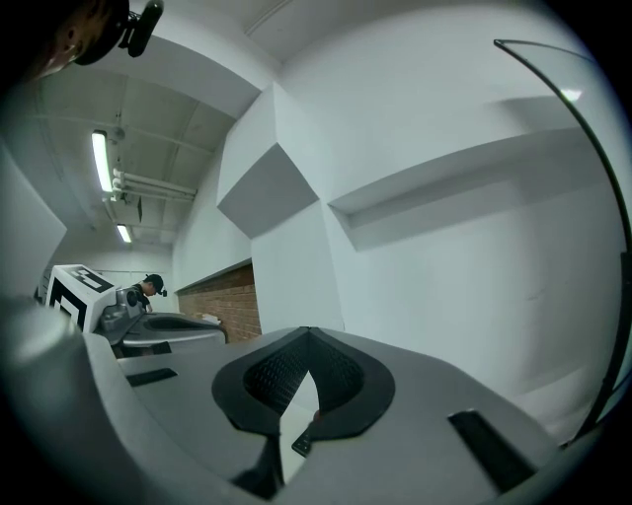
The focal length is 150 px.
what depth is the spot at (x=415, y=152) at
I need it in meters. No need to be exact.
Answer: 0.30 m
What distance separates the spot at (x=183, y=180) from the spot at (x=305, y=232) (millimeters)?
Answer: 2715 mm
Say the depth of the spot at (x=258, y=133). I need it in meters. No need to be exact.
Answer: 0.41 m
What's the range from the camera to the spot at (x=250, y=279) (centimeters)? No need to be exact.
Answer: 100 cm
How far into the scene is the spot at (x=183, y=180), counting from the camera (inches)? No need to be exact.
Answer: 71 in
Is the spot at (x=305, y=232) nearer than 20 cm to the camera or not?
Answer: no
